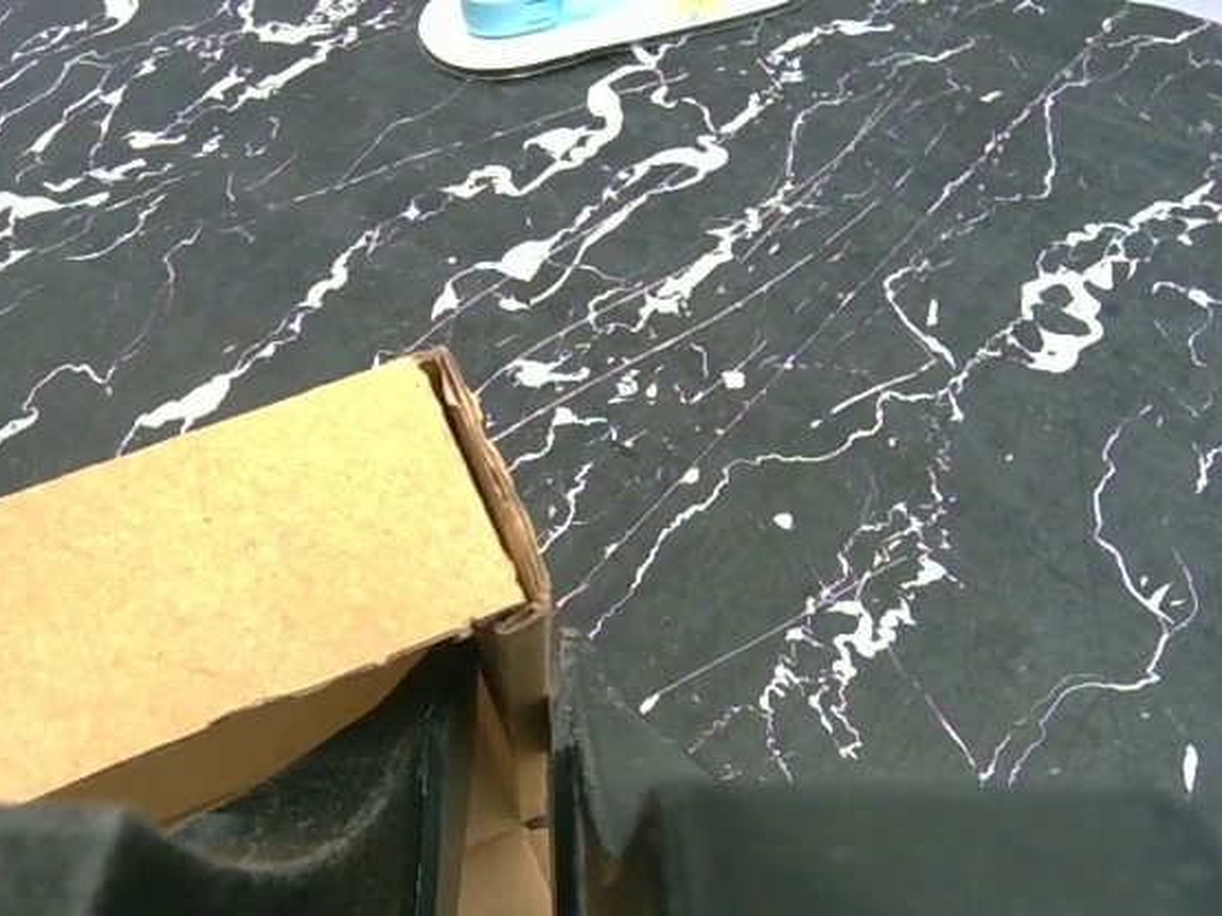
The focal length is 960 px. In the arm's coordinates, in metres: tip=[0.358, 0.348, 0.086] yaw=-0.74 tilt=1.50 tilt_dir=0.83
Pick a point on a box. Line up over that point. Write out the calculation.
Box: at (111, 639)
Spot straight below the gripper: (506, 651)
Offset right in the image ≈ -0.041 m
Offset up in the image ≈ -0.019 m
Image right, in the arm's axes = (cos(yaw), sin(yaw)) = (cos(-0.74), sin(-0.74)) = (0.738, -0.674)
Image up, in the arm's axes = (-sin(yaw), cos(yaw)) = (0.674, 0.738)
Move = offset right * image right + offset up * image up = -0.041 * (0.738, -0.674) + (-0.019) * (0.674, 0.738) = (-0.043, 0.014) m
Goal = tip + move = (0.358, 0.348) + (-0.043, 0.014) = (0.315, 0.362) m
Length of the move = sqrt((-0.043)^2 + 0.014^2) = 0.045 m
Already lined up (within 0.02 m)? 0.045 >= 0.02, so no
